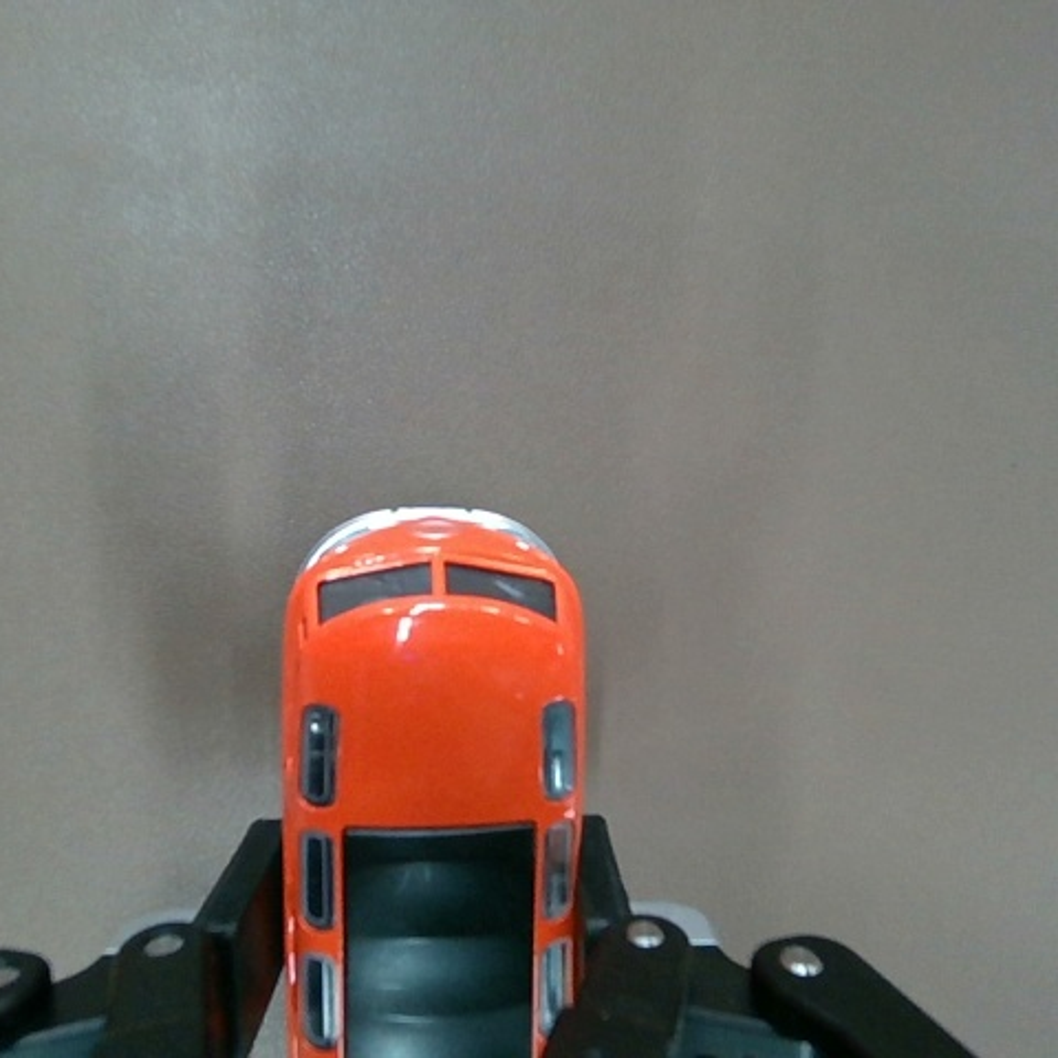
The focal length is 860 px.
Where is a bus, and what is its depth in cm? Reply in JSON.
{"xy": [435, 618], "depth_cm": 12.2}
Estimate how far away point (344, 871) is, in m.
0.120
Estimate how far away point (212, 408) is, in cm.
16.5
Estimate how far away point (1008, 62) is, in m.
0.181
